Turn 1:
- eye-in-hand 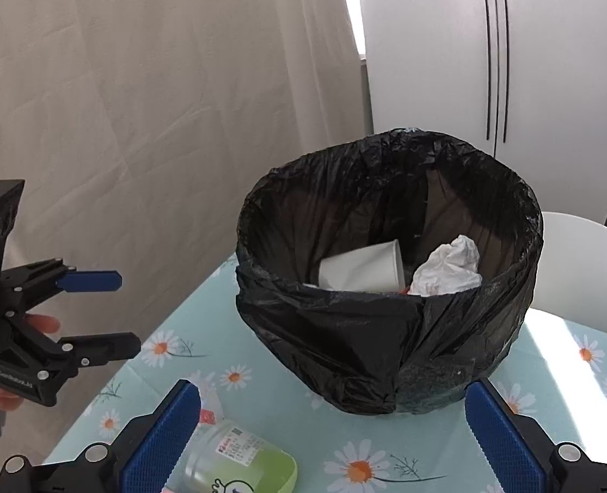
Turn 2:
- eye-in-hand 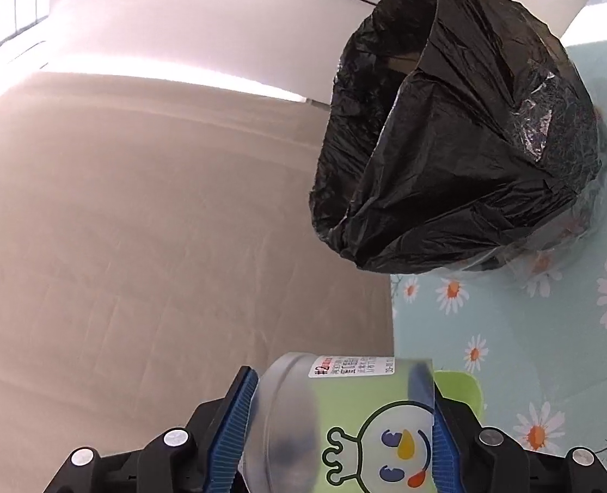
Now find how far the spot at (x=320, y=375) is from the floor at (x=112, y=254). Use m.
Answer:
0.705 m
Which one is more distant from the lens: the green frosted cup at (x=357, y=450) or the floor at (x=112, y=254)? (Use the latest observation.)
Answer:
the floor
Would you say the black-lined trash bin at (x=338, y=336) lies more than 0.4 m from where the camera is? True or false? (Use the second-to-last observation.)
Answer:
false
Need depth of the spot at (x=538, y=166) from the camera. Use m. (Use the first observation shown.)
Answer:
0.968 m
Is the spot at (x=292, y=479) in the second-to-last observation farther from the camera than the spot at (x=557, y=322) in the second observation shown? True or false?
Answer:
true
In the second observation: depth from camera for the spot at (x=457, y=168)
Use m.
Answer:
0.144 m
